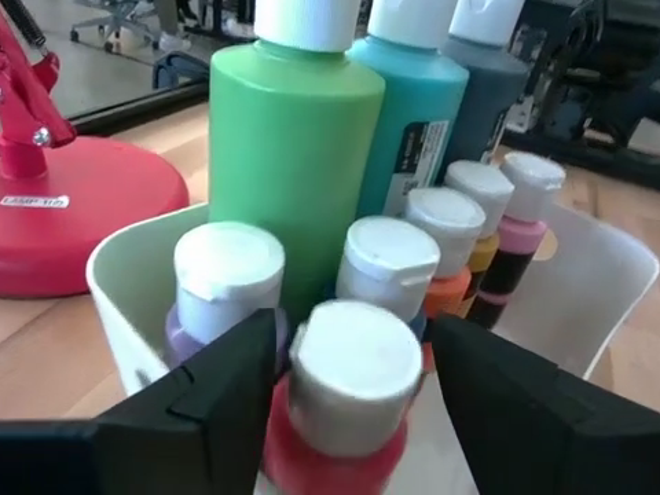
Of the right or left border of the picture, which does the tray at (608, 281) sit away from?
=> left
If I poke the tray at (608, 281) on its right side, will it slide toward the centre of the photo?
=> yes
